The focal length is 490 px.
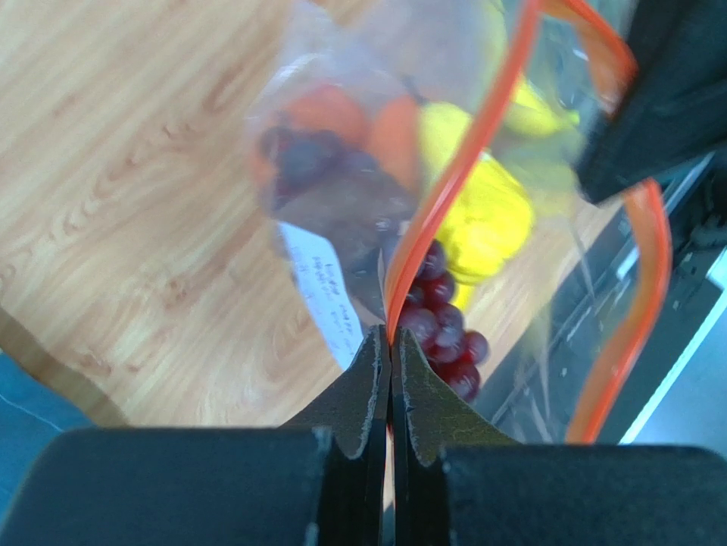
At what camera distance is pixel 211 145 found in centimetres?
44.1

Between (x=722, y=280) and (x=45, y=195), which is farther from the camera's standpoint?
(x=722, y=280)

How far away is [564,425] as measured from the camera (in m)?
0.482

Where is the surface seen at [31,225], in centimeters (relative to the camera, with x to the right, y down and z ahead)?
(-27.2, -3.9, 41.8)

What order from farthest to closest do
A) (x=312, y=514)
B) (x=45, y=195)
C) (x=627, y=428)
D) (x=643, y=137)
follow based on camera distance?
(x=627, y=428) → (x=45, y=195) → (x=643, y=137) → (x=312, y=514)

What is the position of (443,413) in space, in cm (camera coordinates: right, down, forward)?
(1.4, 2.4, 8.4)

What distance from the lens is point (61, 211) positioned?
16.62 inches

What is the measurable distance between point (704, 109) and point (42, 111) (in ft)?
1.541

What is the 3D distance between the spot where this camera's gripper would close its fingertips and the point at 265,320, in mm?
312

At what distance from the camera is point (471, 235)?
0.221 meters

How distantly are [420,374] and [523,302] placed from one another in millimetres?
407

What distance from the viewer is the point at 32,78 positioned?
42.1 centimetres

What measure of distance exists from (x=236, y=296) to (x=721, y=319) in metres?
0.513

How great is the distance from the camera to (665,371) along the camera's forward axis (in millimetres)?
500

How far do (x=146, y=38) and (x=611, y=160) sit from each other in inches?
16.56

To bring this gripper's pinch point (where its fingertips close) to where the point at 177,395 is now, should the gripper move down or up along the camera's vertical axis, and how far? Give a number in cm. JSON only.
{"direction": "down", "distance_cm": 8.5}

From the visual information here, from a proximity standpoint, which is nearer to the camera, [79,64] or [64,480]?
[64,480]

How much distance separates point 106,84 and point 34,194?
0.358 ft

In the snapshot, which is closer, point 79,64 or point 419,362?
point 419,362

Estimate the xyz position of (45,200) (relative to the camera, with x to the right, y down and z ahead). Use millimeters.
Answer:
(-262, -60, 420)

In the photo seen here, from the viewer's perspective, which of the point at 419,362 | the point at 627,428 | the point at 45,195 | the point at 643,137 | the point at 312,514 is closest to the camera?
the point at 312,514

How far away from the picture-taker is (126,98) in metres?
0.431

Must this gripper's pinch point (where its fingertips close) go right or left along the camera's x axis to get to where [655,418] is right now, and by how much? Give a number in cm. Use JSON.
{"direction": "right", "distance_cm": 30.1}

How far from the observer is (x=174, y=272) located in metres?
0.434

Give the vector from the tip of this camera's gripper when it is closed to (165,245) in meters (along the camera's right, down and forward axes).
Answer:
(-0.178, -0.044, 0.285)

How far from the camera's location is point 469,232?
0.722ft

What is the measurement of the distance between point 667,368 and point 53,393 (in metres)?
0.570
